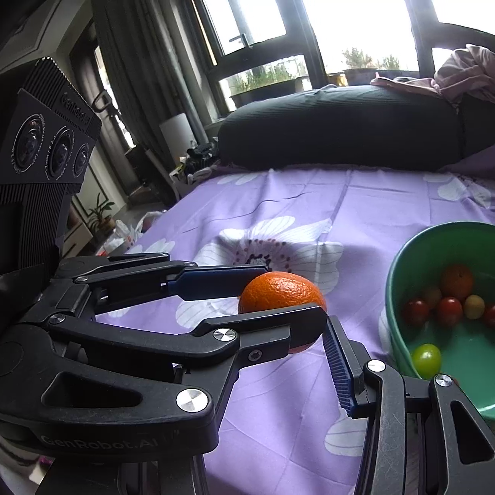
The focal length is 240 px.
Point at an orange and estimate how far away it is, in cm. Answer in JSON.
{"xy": [280, 291], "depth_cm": 10.9}
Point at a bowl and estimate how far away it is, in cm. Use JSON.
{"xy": [474, 225], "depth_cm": 18.9}
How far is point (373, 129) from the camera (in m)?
0.486
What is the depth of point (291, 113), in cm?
57.2
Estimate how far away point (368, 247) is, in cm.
27.3
